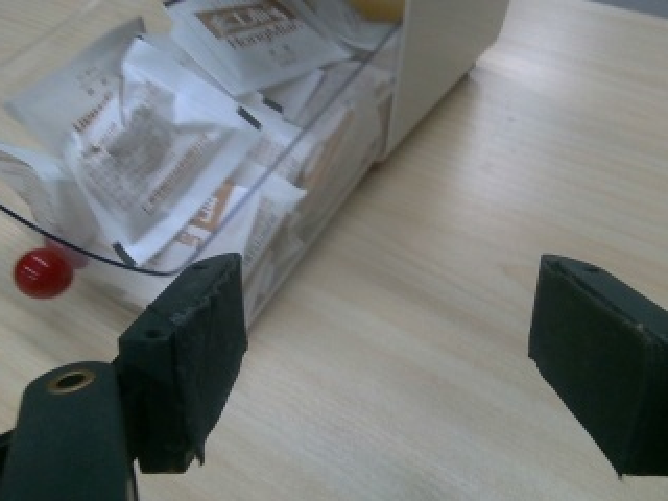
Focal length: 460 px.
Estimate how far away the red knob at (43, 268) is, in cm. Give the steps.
Physical size ≈ 1.7 cm
Edges: (43, 247), (43, 297)
Size in the image = 297 - 247 = 50 px
Depth = focal length * physical size / size in the image = 460 * 1.7 / 50 = 15.6 cm
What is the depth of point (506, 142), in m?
0.263
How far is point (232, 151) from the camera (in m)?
0.162
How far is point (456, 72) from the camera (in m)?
0.253
